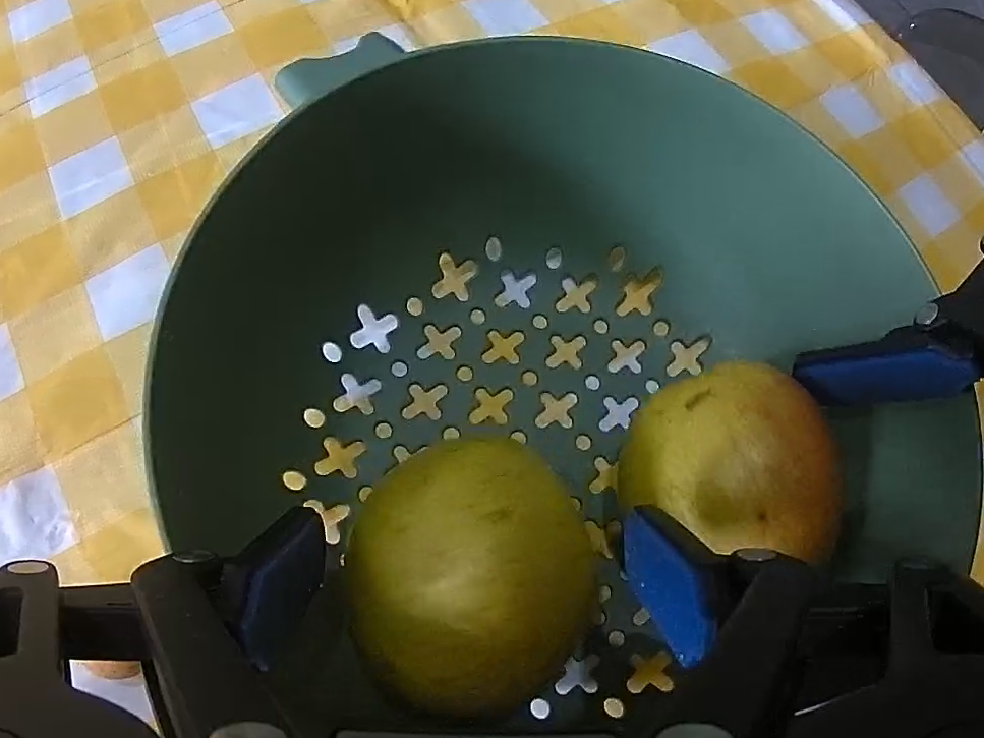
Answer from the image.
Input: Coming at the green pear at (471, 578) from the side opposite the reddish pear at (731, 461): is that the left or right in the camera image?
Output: left
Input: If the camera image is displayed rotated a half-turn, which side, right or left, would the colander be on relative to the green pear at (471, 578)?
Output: left
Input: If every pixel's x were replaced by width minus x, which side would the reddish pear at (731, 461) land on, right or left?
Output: left
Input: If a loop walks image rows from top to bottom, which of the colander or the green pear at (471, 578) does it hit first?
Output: the colander
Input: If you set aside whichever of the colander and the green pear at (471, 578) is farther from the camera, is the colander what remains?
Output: no
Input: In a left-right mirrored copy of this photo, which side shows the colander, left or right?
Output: left
